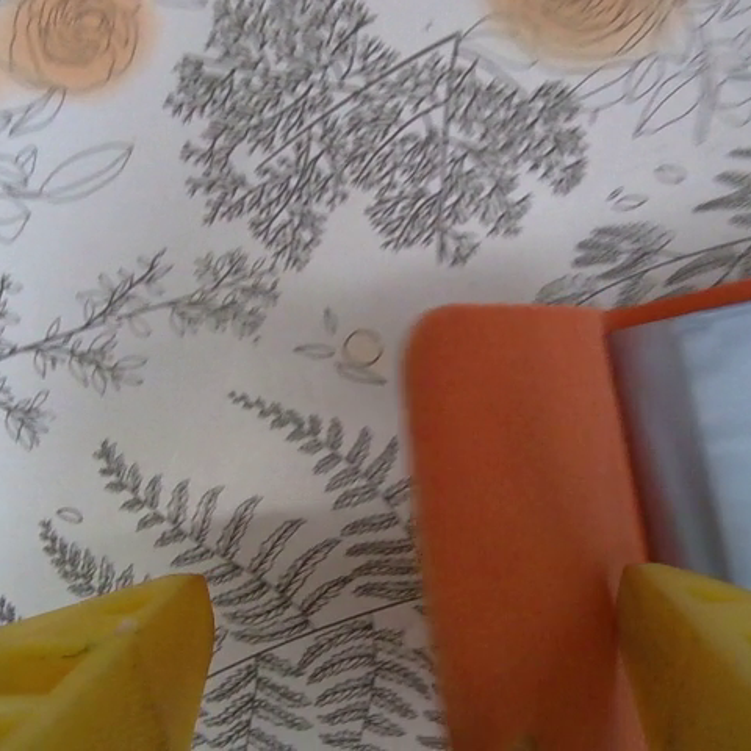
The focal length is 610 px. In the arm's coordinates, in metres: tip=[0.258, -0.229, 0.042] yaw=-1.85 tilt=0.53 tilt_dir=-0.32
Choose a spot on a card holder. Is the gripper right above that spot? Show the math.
Card holder: at (507, 518)
Going straight down, the gripper lands at: (411, 559)
Offset right in the image: about 0.015 m
Offset up in the image: about 0.012 m
Image right, in the arm's axes = (cos(yaw), sin(yaw)) = (cos(-1.85), sin(-1.85)) = (-0.276, -0.961)
Image up, in the arm's axes = (-sin(yaw), cos(yaw)) = (0.961, -0.276)
Move = offset right * image right + offset up * image up = 0.015 * (-0.276, -0.961) + 0.012 * (0.961, -0.276) = (0.007, -0.018) m
New position = tip + move = (0.258, -0.229) + (0.007, -0.018) = (0.265, -0.247) m
Length of the move = sqrt(0.007^2 + (-0.018)^2) = 0.019 m
Lined up (within 0.02 m)? 0.019 < 0.02, so yes
